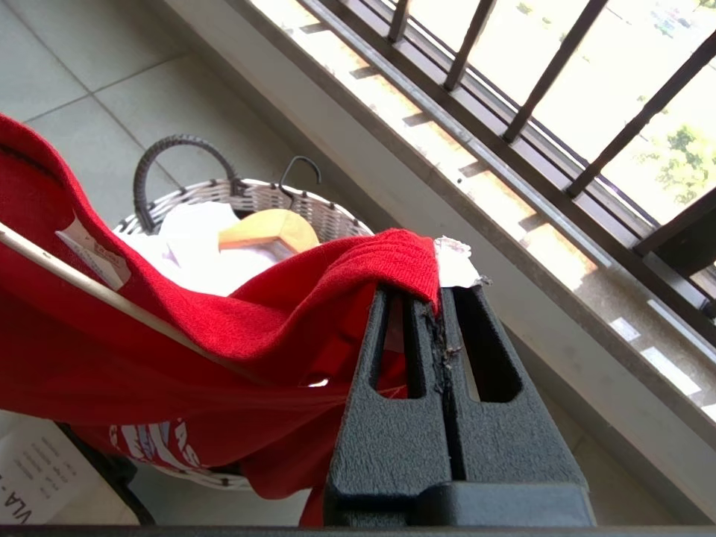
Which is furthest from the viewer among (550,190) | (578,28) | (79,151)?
(79,151)

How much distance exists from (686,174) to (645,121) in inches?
5.13

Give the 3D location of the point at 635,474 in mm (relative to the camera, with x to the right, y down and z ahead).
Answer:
(504, 375, 844)

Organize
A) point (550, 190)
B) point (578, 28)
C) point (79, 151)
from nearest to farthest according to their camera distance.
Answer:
1. point (578, 28)
2. point (550, 190)
3. point (79, 151)

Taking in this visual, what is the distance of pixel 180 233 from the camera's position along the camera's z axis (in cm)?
58.6

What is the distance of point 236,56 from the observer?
3.362 ft

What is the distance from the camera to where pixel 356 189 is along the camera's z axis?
99.1 centimetres

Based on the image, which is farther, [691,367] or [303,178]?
[303,178]

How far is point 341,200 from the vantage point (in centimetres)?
104.6

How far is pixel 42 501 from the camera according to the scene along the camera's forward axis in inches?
20.13

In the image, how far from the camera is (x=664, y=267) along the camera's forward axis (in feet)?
2.24

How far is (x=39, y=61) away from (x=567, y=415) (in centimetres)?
131.9

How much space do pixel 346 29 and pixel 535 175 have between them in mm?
417

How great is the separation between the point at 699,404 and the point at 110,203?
41.21 inches

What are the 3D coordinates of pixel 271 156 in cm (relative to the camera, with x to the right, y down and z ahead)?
(-18.7, -24.3, 106.8)

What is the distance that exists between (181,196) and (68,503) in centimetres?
35.8

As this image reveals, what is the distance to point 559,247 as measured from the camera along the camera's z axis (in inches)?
29.09

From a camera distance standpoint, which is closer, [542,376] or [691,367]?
[691,367]

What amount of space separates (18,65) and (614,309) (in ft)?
4.15

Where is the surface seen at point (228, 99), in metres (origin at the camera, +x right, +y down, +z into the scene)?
(-0.293, -0.385, 1.119)

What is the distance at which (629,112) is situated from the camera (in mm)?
624

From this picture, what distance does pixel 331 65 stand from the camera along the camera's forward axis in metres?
0.83
